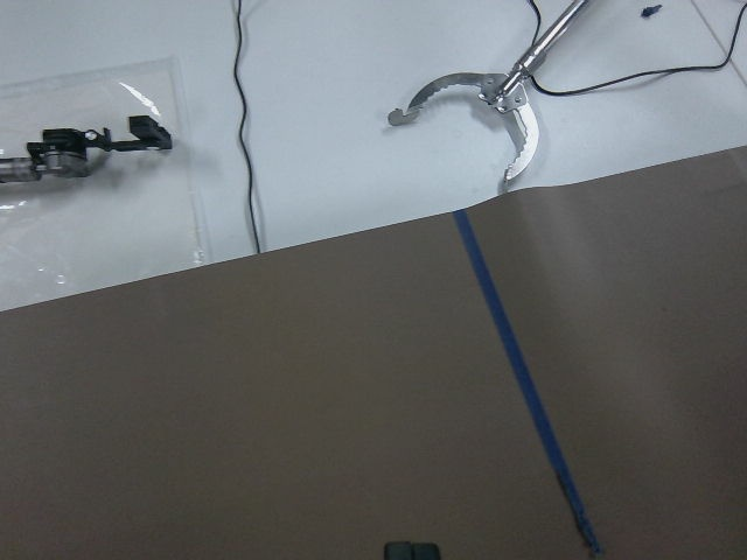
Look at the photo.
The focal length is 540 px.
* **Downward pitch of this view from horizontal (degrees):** 69
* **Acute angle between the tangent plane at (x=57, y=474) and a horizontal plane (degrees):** 1
